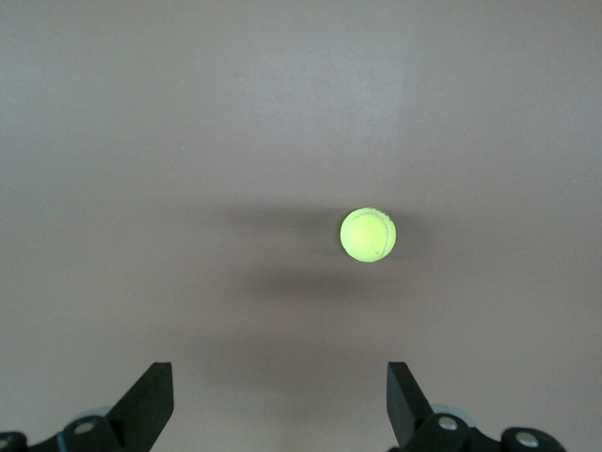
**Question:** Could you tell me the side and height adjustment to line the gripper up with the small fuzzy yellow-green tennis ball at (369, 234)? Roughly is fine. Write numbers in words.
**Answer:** right three inches, up one inch

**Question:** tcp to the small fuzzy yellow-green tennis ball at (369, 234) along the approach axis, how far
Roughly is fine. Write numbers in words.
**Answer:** ten inches

